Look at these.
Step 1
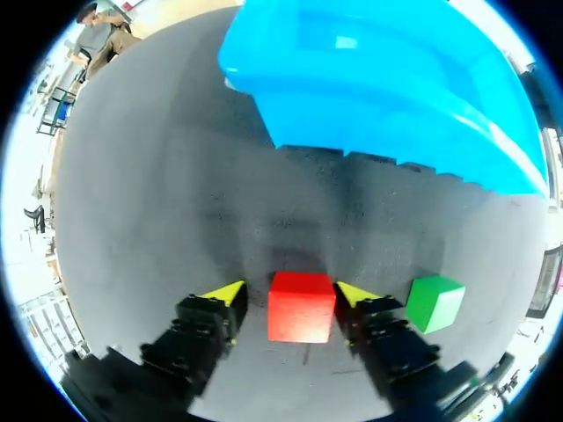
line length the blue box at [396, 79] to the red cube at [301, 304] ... 8 cm
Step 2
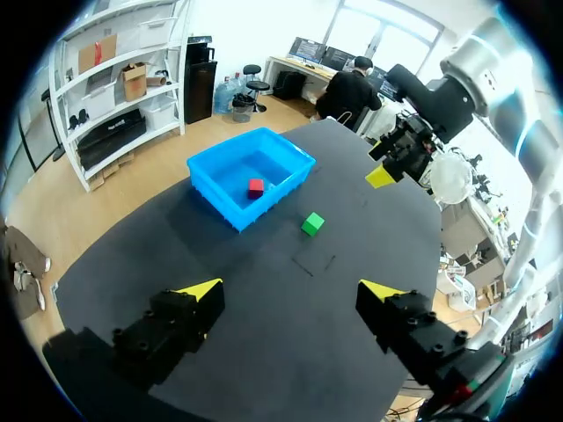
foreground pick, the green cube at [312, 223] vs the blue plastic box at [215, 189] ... the blue plastic box
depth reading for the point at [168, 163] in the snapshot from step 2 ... 125 cm
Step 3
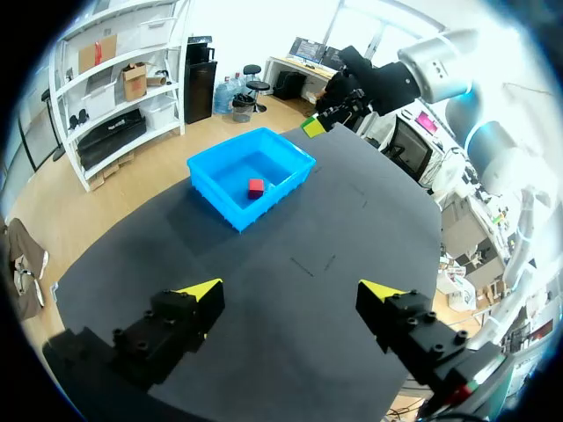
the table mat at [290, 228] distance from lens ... 37 cm
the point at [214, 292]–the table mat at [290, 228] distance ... 28 cm
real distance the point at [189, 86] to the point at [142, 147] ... 73 cm
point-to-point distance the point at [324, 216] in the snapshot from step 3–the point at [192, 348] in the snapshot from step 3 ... 38 cm
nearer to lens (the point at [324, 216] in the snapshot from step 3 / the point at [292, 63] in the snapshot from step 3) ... the point at [324, 216] in the snapshot from step 3
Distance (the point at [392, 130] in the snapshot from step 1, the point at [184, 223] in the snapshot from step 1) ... 12 cm
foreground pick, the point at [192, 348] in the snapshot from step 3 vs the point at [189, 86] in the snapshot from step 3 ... the point at [192, 348] in the snapshot from step 3
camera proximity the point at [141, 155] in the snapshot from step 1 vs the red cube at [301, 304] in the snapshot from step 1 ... the red cube at [301, 304] in the snapshot from step 1
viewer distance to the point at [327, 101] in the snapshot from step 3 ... 163 cm
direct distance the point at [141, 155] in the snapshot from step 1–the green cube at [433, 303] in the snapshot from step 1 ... 22 cm
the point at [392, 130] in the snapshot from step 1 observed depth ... 5 cm
